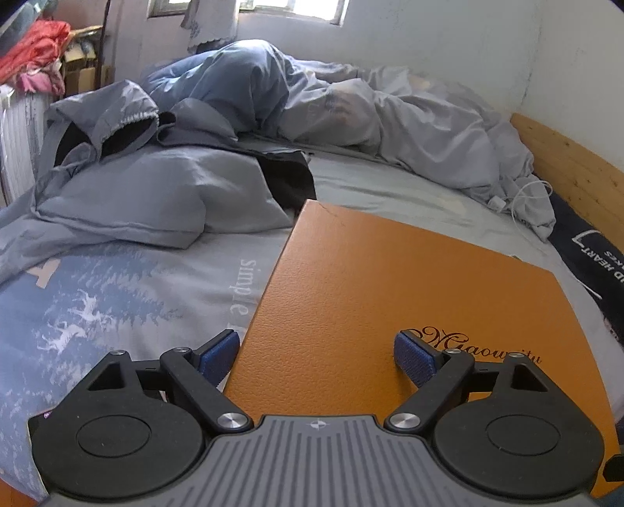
Of the spot at pixel <261, 135> and the spot at pixel <295, 410>, is the latter farther from the camera? no
Of the spot at pixel <220, 363> and the spot at pixel <304, 75>, is the latter farther from the camera? yes
Of the spot at pixel <494, 144> and the spot at pixel <189, 445>, is the latter farther from the camera? no
